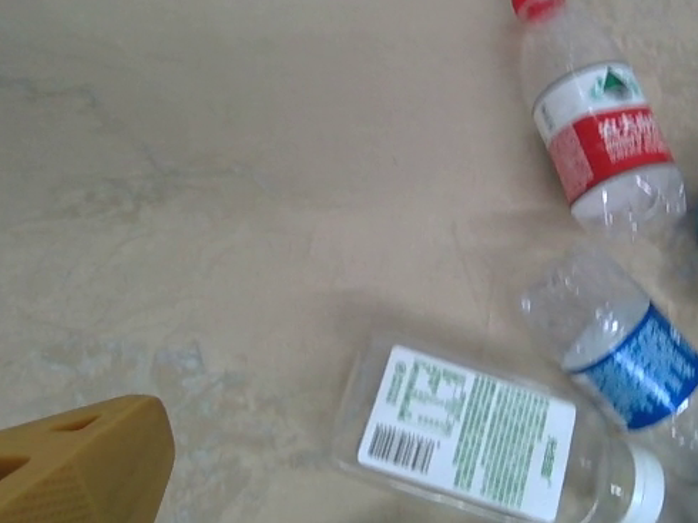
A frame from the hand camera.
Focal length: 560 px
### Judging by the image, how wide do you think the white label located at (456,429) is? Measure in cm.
5.3 centimeters

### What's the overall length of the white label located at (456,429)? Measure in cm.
9.2 centimeters

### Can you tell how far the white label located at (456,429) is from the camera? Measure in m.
0.249 meters

